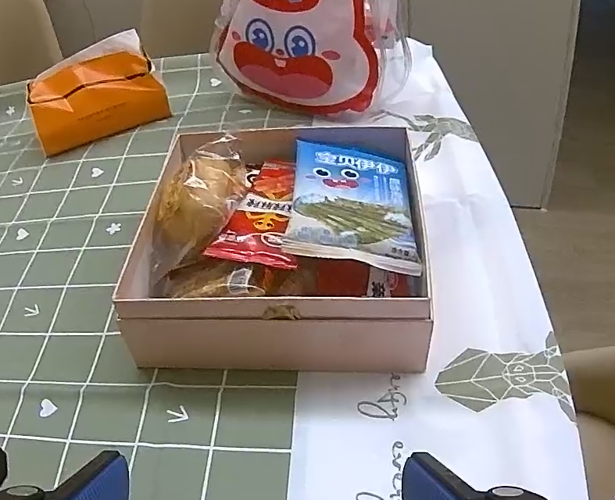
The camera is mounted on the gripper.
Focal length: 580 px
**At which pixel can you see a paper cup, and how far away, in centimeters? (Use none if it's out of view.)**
none

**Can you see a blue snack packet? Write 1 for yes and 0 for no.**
1

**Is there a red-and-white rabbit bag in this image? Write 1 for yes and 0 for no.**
1

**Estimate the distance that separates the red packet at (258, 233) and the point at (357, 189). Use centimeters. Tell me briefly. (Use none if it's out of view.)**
About 8.3 cm, straight-line.

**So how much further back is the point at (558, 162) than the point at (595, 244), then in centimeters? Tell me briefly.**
I'd say 29.5 cm.

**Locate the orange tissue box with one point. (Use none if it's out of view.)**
(96, 101)

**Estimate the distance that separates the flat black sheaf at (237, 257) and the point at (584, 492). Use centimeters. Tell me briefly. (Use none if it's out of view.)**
none

